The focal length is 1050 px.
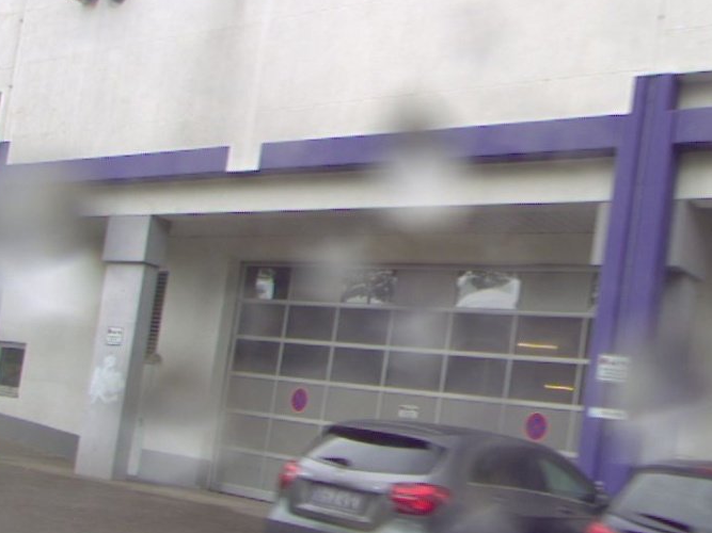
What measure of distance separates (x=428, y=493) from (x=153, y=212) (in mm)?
12285

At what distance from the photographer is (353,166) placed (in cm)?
1532

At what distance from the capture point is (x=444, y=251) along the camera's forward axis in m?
16.7

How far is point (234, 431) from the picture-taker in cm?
1962

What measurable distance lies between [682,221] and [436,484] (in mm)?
5968

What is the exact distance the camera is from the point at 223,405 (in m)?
19.9

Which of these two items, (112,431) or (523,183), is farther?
(112,431)

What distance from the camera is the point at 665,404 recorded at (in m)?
12.0

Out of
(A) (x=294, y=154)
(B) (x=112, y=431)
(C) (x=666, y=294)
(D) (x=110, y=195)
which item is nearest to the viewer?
(C) (x=666, y=294)

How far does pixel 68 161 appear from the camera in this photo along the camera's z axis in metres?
20.1

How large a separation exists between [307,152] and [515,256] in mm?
3357

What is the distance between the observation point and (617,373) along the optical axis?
11.8 metres

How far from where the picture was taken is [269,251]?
1943 cm

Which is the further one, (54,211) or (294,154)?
(54,211)

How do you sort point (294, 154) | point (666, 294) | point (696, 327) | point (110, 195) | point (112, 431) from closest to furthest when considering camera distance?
point (666, 294), point (696, 327), point (294, 154), point (112, 431), point (110, 195)

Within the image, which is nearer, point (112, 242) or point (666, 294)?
point (666, 294)

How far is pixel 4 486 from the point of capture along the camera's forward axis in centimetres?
1430

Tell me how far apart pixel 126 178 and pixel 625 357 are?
10132 mm

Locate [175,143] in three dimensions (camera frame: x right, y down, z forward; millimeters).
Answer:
(-2860, -1874, 18185)

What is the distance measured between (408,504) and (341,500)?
56 centimetres

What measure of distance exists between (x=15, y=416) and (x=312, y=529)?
689 inches

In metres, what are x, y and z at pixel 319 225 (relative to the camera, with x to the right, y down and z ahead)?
(-0.54, -0.61, 17.53)

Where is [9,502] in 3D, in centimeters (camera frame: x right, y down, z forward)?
(-389, 261, 1238)
